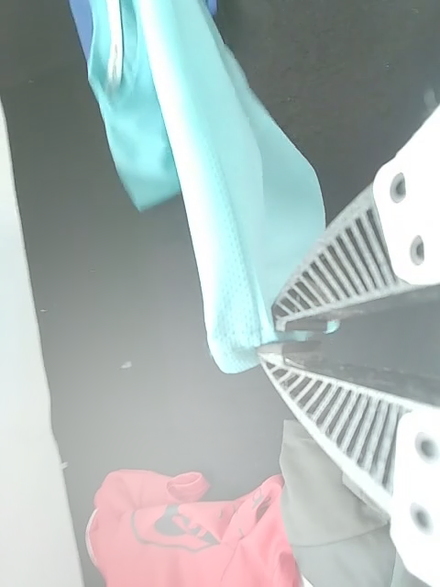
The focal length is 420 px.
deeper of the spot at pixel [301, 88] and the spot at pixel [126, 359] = spot at pixel [126, 359]
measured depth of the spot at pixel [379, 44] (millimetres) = 347
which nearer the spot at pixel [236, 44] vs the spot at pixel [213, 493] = spot at pixel [236, 44]
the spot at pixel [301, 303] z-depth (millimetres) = 115
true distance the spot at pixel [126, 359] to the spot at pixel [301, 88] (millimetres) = 363
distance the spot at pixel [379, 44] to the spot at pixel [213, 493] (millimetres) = 478
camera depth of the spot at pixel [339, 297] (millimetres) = 98
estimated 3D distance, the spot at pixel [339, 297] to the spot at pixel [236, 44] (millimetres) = 405
